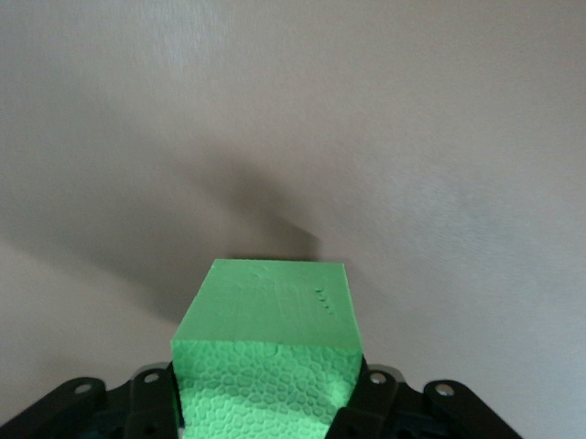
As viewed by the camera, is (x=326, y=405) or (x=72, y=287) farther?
(x=72, y=287)

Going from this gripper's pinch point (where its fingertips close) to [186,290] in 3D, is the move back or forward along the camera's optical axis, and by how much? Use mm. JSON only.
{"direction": "forward", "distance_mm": 23}

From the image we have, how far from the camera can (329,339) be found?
11.2 cm

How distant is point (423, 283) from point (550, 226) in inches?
2.84

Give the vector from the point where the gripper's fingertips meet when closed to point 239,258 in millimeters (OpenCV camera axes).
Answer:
(-19, -44, 18)

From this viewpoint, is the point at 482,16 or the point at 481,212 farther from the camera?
the point at 481,212

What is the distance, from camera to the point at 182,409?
0.119m

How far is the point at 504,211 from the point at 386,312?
0.081m

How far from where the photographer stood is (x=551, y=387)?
222mm

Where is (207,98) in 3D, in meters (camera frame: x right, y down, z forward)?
(-0.039, -0.055, 0.157)

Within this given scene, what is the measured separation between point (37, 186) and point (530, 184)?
0.240 meters

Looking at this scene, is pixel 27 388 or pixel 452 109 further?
pixel 27 388

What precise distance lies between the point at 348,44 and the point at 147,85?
0.089 meters

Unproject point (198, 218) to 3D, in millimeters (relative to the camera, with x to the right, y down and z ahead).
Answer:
(-48, -3, 175)

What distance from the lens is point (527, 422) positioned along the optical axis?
232mm

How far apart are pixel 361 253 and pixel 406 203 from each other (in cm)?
3.4

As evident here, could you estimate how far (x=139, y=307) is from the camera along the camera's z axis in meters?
0.189

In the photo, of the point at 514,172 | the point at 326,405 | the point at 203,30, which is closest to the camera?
the point at 326,405

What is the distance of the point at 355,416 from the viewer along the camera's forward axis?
8.9 centimetres

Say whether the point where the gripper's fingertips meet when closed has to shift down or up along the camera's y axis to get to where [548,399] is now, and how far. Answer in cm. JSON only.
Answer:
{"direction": "down", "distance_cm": 5.0}

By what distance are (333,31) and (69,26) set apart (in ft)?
0.360

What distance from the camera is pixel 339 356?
109 millimetres

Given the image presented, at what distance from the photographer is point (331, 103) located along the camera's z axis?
0.160 metres

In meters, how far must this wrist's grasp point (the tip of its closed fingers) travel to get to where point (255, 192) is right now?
0.078

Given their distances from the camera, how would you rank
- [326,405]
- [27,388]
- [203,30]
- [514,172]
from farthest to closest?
[27,388]
[514,172]
[203,30]
[326,405]

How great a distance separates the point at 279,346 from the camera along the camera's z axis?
108mm

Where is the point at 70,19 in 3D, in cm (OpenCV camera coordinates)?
(-9.2, -8.4, 14.4)
